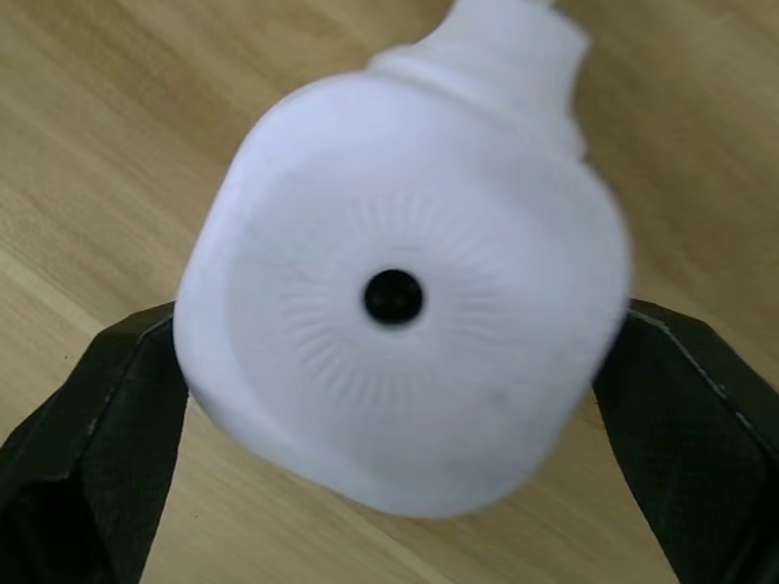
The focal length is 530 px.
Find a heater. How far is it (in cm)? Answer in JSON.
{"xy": [404, 298], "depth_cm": 7.3}
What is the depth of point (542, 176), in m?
0.071
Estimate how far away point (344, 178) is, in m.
0.071
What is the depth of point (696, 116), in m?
0.096
